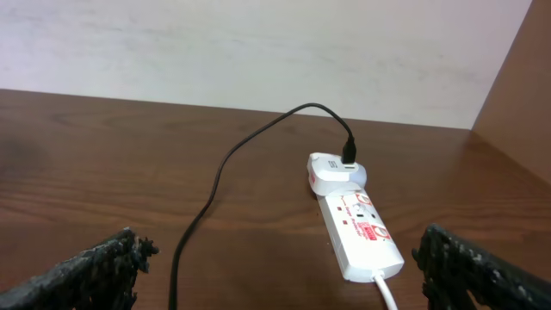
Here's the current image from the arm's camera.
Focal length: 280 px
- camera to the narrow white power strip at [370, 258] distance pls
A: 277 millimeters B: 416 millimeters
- A
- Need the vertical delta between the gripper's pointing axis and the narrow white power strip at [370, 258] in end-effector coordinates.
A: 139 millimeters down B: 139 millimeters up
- A
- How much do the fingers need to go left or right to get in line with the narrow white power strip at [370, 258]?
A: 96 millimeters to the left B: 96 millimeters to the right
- B
